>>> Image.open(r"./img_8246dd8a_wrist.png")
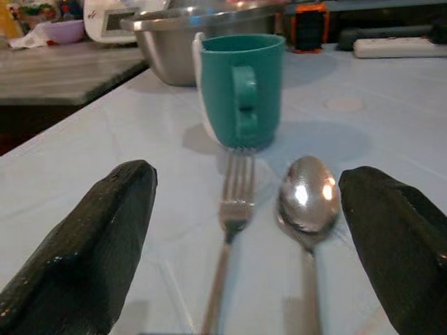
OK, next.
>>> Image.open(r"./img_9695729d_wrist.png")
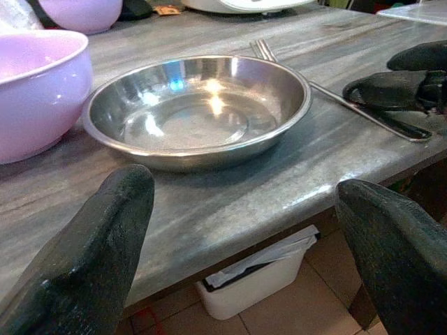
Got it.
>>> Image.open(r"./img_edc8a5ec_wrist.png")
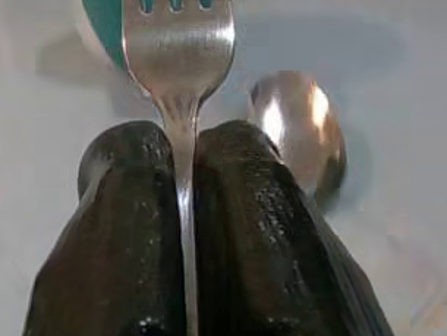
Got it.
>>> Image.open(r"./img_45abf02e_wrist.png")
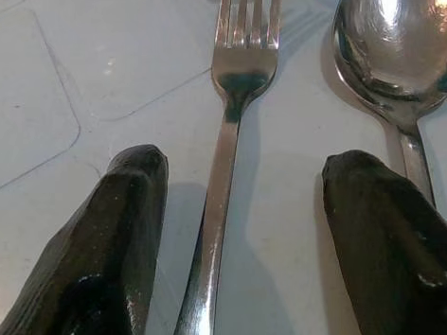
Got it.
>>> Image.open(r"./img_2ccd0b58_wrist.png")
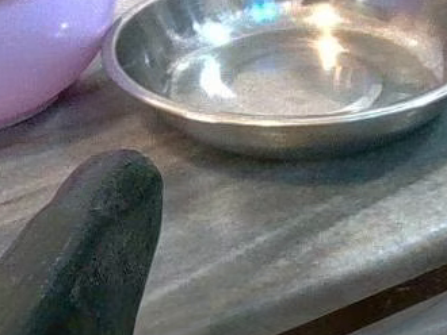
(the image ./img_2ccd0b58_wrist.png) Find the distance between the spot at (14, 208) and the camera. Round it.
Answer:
8 inches.
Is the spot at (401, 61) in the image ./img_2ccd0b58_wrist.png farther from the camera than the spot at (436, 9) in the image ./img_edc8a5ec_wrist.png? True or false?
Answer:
False.
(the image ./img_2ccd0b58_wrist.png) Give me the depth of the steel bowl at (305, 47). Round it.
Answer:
10 inches.
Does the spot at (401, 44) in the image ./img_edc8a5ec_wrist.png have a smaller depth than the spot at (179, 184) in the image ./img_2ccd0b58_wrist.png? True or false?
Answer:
False.
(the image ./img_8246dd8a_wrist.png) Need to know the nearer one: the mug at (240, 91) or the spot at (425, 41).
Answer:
The mug at (240, 91).
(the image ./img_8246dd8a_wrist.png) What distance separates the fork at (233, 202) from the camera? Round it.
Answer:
8 inches.
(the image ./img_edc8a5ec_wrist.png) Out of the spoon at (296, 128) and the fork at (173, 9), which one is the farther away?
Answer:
The spoon.
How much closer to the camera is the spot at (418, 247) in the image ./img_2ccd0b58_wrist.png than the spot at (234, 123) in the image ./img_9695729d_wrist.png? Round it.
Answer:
2 inches.
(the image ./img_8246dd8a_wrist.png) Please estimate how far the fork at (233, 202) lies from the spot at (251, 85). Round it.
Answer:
3 inches.
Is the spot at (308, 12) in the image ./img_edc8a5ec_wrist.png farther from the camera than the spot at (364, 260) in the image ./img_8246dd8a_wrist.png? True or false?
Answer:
True.
